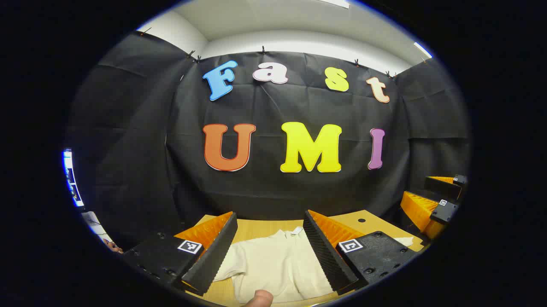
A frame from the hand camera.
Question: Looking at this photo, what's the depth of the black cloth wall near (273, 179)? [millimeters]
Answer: 706 mm

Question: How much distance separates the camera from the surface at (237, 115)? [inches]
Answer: 28 in

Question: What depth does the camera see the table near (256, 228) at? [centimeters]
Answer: 61 cm

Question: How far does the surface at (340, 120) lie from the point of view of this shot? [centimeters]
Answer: 70 cm

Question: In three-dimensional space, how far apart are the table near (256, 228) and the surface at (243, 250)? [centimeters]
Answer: 21 cm

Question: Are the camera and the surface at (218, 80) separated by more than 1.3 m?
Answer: No

